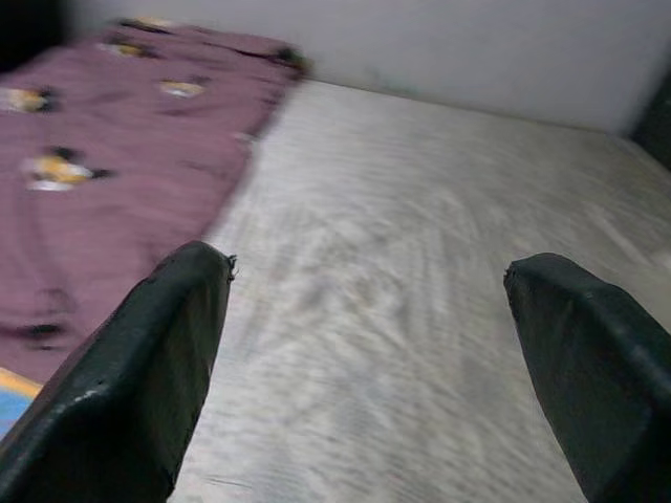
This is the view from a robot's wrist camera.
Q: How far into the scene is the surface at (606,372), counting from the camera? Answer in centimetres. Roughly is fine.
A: 7 centimetres
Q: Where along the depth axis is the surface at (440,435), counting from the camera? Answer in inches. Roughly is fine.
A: 18 inches
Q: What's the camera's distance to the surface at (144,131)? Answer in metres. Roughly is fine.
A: 0.87 metres
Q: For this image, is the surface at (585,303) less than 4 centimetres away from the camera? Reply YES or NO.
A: NO
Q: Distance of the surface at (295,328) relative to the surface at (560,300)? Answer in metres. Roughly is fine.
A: 0.49 metres
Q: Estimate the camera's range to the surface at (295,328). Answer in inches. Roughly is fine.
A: 22 inches
